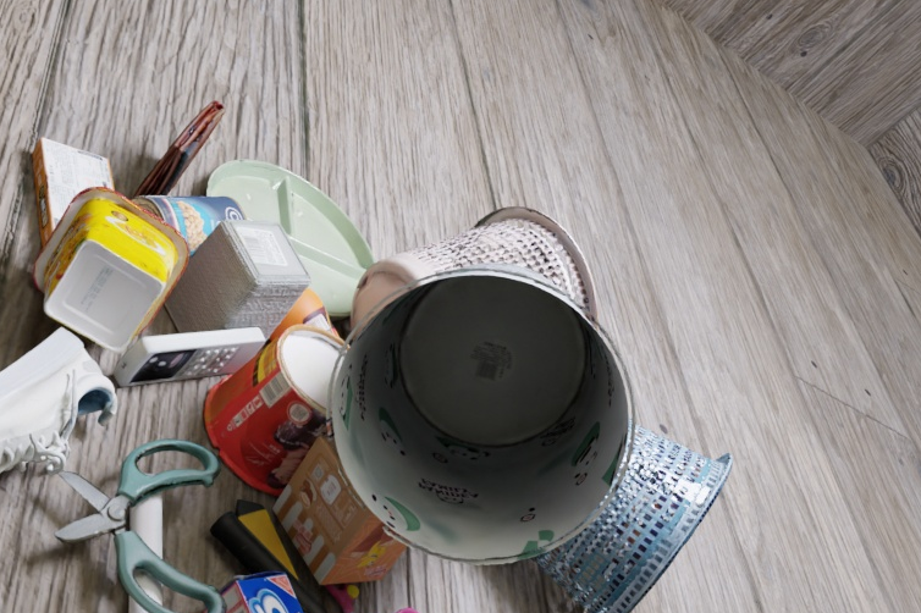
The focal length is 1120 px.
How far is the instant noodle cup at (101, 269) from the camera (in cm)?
96.0
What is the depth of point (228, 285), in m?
1.034
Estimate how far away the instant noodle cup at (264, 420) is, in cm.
102.9
